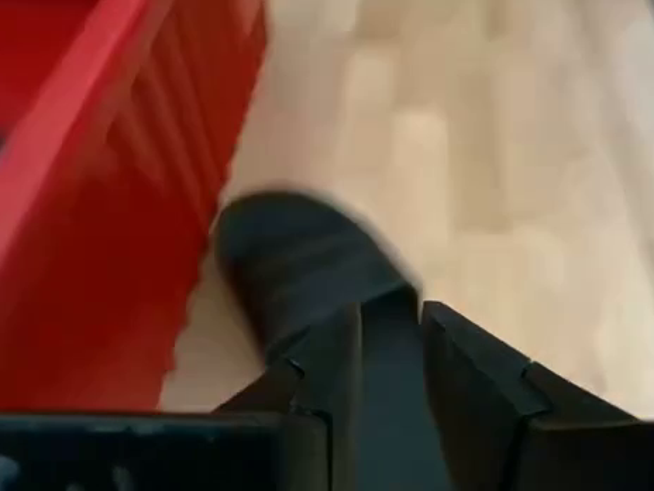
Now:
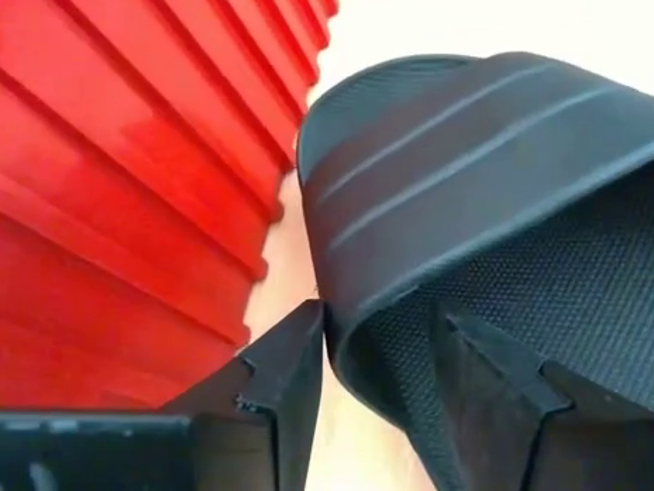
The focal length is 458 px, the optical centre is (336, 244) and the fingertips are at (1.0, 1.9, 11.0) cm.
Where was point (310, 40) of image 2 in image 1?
[224, 147]
